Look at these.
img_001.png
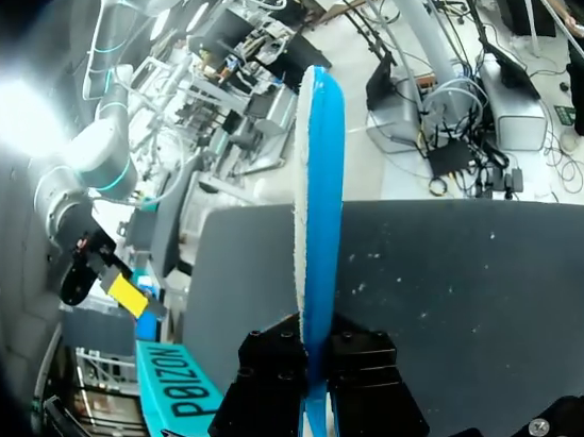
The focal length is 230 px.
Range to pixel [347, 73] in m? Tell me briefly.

About 1.68 m.

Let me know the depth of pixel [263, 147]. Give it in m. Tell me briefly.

2.08 m.

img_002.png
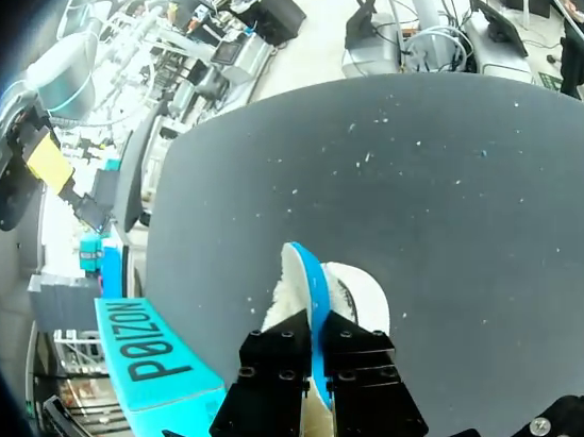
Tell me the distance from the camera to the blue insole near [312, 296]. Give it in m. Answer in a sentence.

It's roughly 0.10 m from the lens.

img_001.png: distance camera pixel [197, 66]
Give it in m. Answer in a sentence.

It's 1.62 m away.

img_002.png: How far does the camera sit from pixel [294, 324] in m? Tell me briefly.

Looks like 0.09 m.

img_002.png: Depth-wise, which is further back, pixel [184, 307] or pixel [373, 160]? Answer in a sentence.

That's pixel [184, 307].

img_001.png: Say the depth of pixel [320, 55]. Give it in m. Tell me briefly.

Looks like 1.80 m.

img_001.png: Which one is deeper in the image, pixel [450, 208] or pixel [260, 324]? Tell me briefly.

Looks like pixel [260, 324].

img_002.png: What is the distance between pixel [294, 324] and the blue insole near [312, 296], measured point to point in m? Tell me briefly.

About 0.02 m apart.

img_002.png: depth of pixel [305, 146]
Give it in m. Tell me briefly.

Maybe 0.22 m.

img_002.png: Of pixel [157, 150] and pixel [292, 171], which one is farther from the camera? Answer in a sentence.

Pixel [157, 150] is more distant.

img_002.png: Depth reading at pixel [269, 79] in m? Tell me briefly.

Looks like 1.59 m.

